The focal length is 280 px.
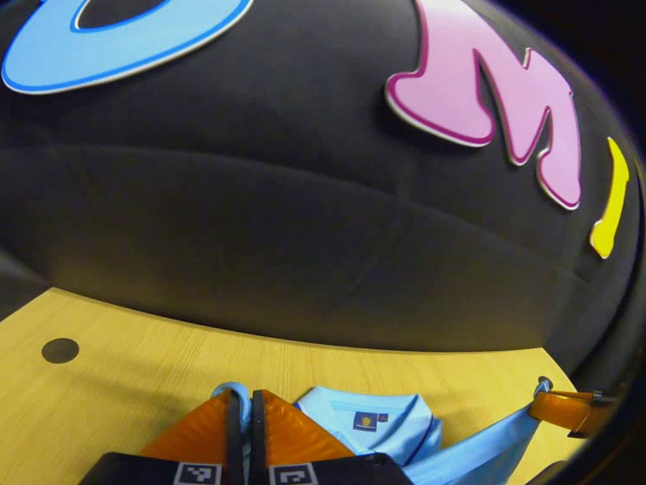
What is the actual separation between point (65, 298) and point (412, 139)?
0.512 meters

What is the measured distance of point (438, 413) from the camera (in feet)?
0.882

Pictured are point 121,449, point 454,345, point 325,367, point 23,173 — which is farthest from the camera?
point 454,345

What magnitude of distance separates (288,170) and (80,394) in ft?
1.054

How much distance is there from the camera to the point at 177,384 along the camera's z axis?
22.1 cm

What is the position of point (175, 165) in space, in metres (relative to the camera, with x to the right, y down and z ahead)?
(-0.121, -0.079, 0.201)

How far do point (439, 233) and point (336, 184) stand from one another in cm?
12.5

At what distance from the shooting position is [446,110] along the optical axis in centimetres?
20.7

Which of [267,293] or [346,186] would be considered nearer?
[346,186]

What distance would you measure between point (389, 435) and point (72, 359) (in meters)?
0.379

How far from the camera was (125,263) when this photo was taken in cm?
25.1

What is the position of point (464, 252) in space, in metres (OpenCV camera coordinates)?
(0.167, 0.008, 0.289)

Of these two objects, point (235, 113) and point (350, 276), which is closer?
point (235, 113)

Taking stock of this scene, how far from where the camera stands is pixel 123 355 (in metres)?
0.226

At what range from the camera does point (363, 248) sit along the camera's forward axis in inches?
10.76

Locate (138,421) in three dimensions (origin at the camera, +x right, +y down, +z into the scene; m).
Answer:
(-0.157, 0.189, 0.156)

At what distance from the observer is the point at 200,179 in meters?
0.213

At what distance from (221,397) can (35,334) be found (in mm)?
320

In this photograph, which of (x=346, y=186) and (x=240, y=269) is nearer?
(x=346, y=186)

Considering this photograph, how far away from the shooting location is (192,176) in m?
0.210

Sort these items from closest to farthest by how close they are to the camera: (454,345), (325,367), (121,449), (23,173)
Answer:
(121,449) < (23,173) < (325,367) < (454,345)

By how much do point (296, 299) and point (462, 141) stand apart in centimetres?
26.3

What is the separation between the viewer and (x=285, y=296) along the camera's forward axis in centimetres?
30.1
